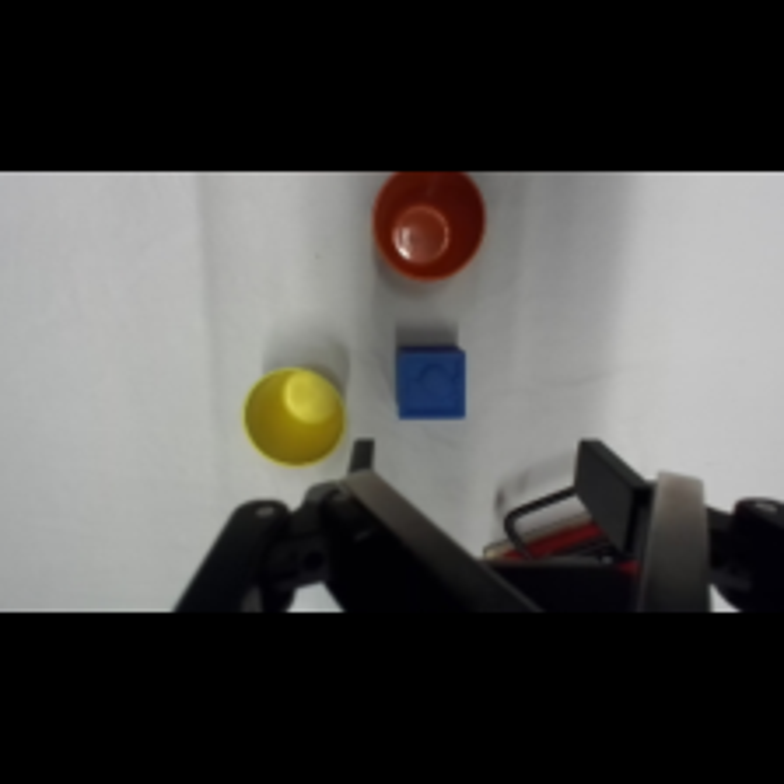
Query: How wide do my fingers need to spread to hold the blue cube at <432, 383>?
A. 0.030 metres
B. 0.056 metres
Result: B
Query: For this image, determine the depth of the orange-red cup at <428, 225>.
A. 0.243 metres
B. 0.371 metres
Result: B
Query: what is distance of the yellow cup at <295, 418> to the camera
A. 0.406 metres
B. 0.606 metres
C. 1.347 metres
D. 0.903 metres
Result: A
